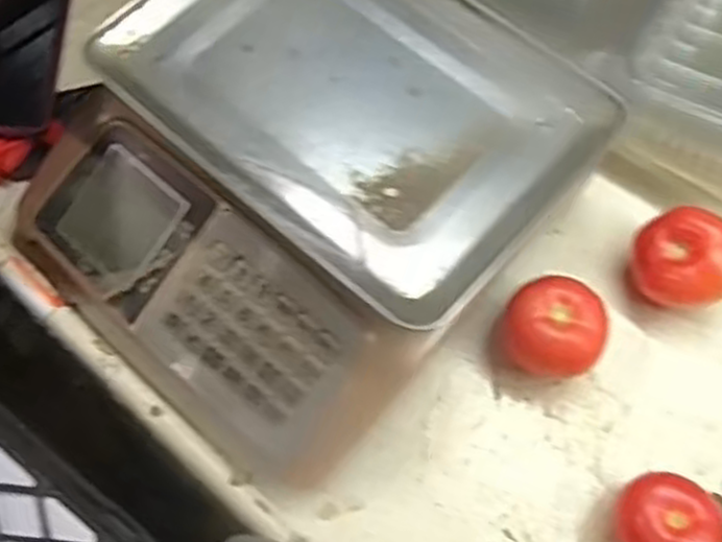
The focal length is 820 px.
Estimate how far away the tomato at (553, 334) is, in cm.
60.5
